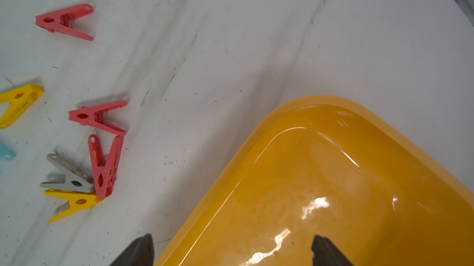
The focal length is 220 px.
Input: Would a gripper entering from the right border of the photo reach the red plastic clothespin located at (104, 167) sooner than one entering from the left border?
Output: No
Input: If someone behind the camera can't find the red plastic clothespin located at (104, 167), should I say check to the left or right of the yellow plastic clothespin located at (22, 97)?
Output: Right
